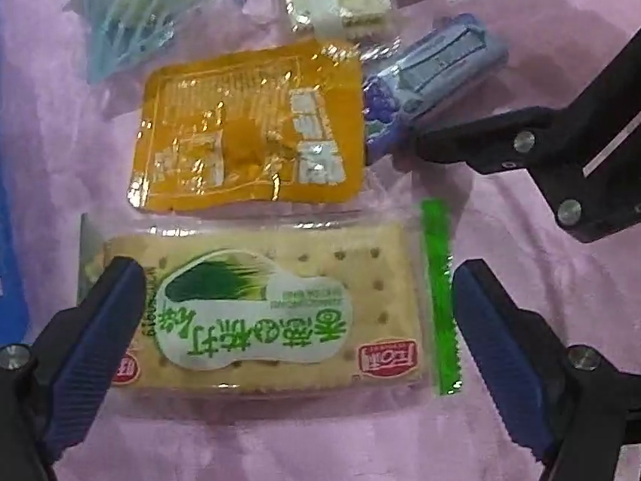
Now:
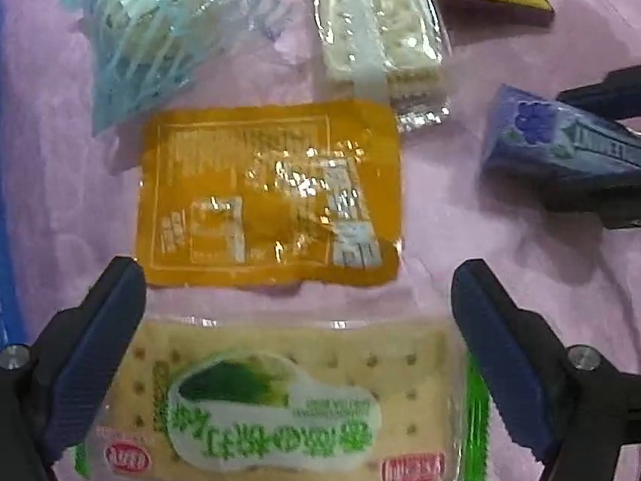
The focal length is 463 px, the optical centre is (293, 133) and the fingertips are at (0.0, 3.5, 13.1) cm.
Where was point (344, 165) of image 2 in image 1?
[309, 93]
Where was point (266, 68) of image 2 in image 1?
[236, 28]
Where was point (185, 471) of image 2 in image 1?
[172, 373]
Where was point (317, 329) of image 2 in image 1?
[288, 229]
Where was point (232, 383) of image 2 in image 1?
[214, 282]
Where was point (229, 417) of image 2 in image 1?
[213, 314]
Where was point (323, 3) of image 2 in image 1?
out of view
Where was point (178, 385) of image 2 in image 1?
[165, 288]
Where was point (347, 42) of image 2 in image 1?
out of view
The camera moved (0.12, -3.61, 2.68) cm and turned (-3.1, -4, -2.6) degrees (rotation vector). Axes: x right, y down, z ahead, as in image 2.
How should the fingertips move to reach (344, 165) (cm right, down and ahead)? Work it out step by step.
In image 1: (309, 93)
Lens distortion: small
Without the rotation = (309, 93) rotated by (3.1, 4, 2.6) degrees = (344, 69)
Parallax in y = 69 - 165 = -96 px
Pixels from centre = 69 - 133 = -64 px
Depth = (focal length · move down - pixels from centre · move ahead) / parallax = (463 · (-3.61) - (-64) · 2.68) / (-96) = (-1671.43 - (-171.52)) / (-96) = -1499.91 / (-96) = 15.6 cm
Right of the camera = (x - centre x) · depth / focal length = (344 - 293) · 15.6 / 463 = 1.7 cm
Down from the camera = (y - centre y) · depth / focal length = (165 - 133) · 15.6 / 463 = 1.1 cm
Offset = (right, down, depth) - fingertips = (1.7, 1.1, 15.6) - (0.0, 3.5, 13.1) = (1.7, -2.4, 2.5) cm
Is that point where the fingertips would close? no
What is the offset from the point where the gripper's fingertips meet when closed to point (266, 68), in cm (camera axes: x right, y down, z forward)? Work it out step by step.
In image 1: (236, 28)
Lens distortion: small
Without the rotation = (236, 28) rotated by (3.1, 4, 2.6) degrees = (273, 0)
Parallax in y = 0 - 68 = -68 px
Pixels from centre = 0 - 133 = -133 px
Depth = (focal length · move down - pixels from centre · move ahead) / parallax = (463 · (-3.61) - (-133) · 2.68) / (-68) = (-1671.43 - (-356.44)) / (-68) = -1314.99 / (-68) = 19.3 cm
Right of the camera = (x - centre x) · depth / focal length = (266 - 293) · 19.3 / 463 = -1.1 cm
Down from the camera = (y - centre y) · depth / focal length = (68 - 133) · 19.3 / 463 = -2.7 cm
Offset = (right, down, depth) - fingertips = (-1.1, -2.7, 19.3) - (0.0, 3.5, 13.1) = (-1.1, -6.2, 6.2) cm
Is that point where the fingertips would close? no
